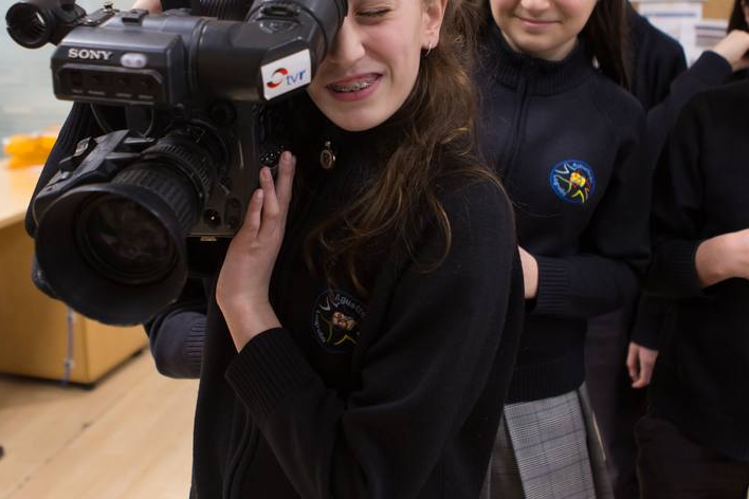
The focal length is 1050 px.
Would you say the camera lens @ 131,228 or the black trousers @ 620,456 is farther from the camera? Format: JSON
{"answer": "black trousers"}

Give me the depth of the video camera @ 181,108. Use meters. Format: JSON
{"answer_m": 0.78}

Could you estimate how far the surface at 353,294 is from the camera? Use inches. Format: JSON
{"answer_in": 35}

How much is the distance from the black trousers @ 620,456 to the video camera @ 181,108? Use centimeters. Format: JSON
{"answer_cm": 123}

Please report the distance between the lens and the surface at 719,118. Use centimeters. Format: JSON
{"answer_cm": 130}

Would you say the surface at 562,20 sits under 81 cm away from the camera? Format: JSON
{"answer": false}

